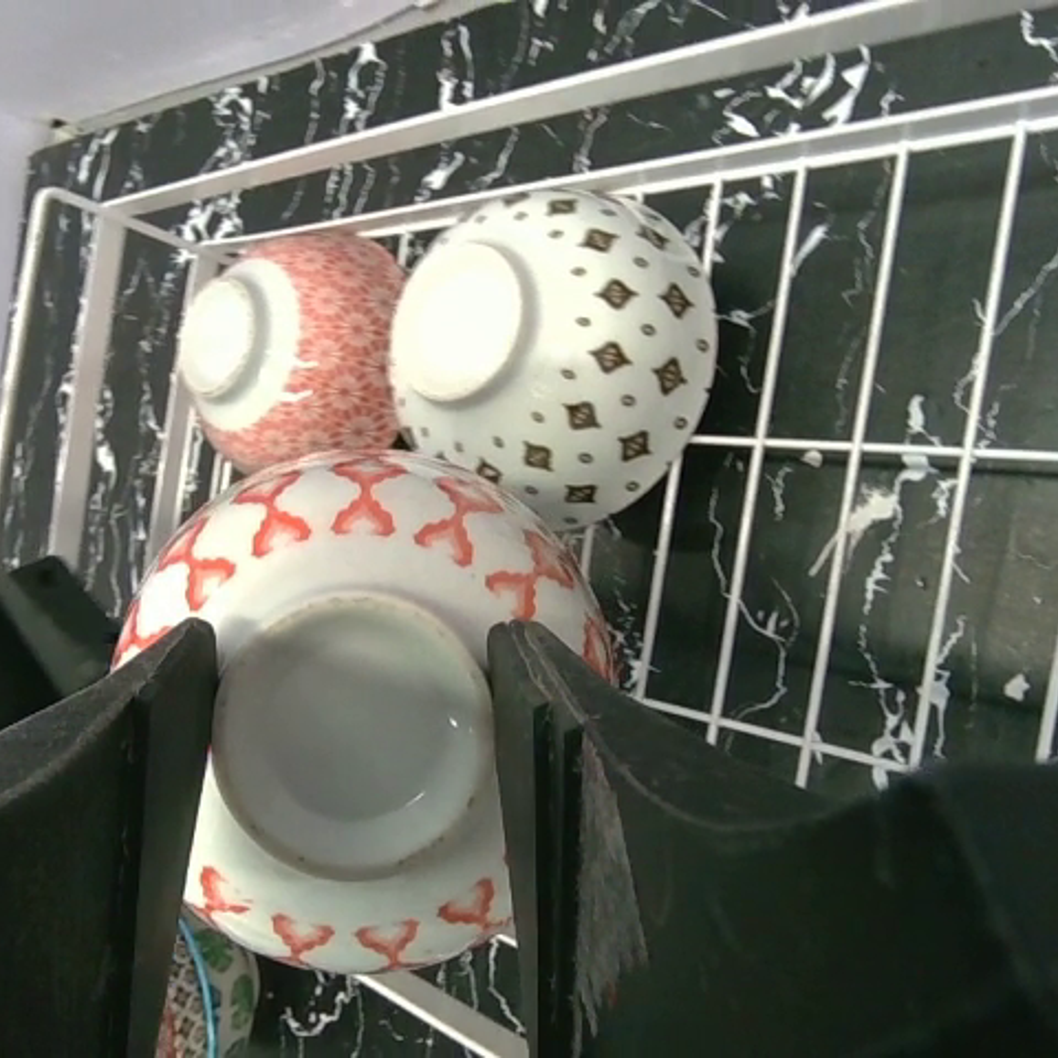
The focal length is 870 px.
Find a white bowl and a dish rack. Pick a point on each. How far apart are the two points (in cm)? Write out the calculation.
White bowl: at (554, 329), depth ≈ 24.5 cm
Dish rack: at (1001, 122), depth ≈ 21.8 cm
Difference across the image ≈ 11.9 cm
Depth difference = 24.5 − 21.8 = 2.7 cm
Total distance = √(difference across the image² + depth difference²) = √(11.9² + 2.7²) = 12.2 cm
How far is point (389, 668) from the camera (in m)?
0.140
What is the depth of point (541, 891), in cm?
11.6
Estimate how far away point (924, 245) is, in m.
0.271
